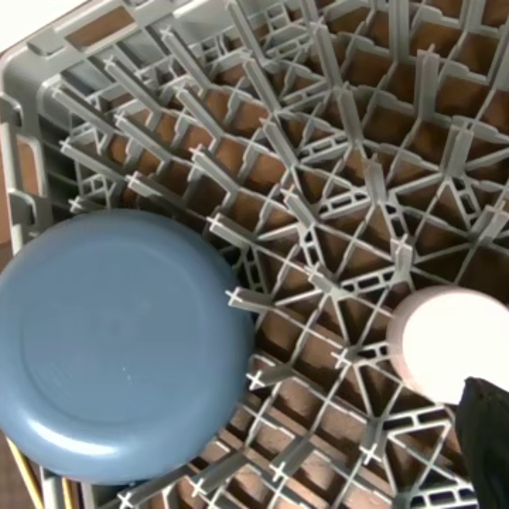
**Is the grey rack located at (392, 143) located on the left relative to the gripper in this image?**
no

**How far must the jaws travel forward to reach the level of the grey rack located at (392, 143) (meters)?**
0.292 meters

